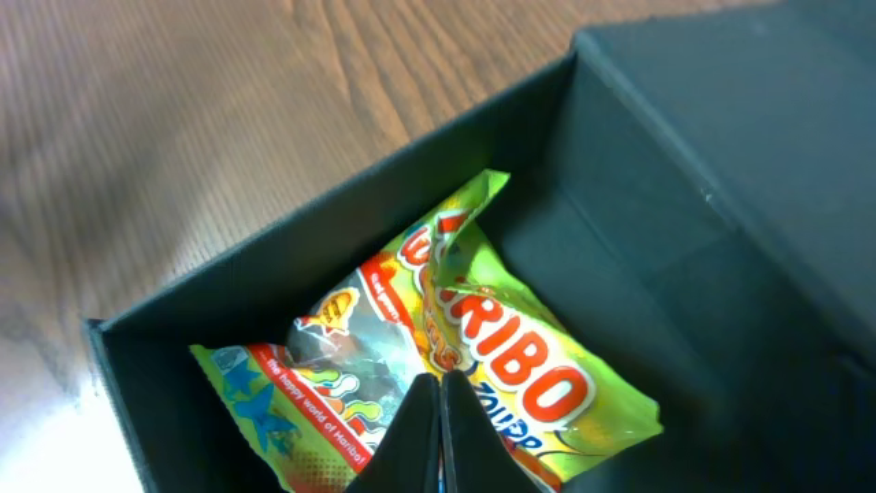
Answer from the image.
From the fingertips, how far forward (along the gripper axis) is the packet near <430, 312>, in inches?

2.6

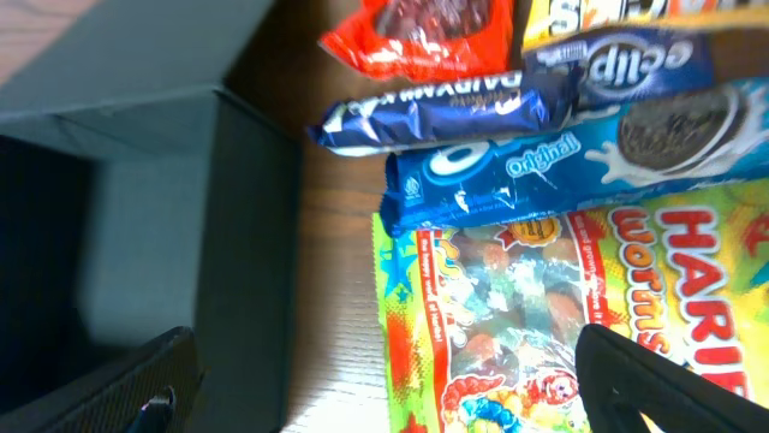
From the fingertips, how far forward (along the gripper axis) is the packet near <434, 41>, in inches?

6.5

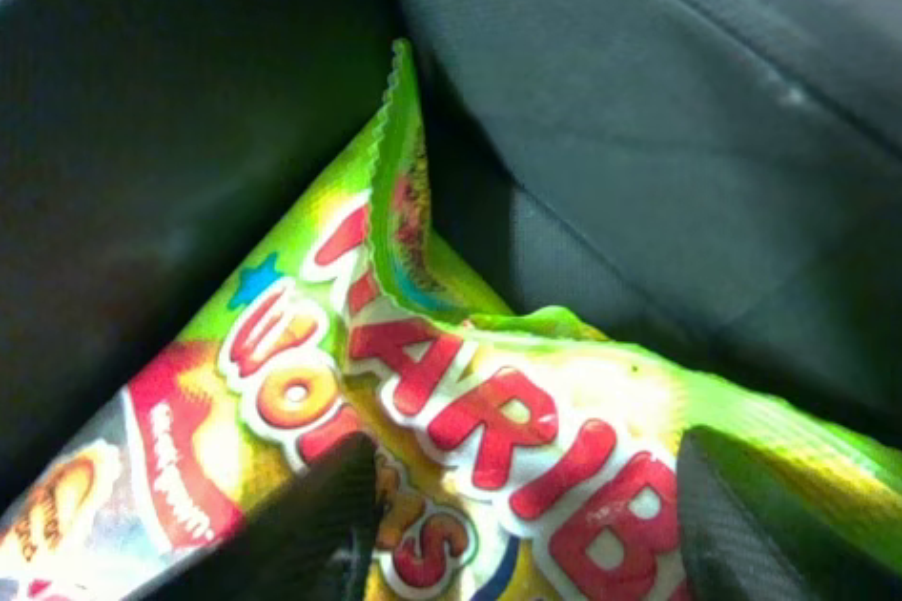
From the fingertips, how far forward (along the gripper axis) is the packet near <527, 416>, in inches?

0.2

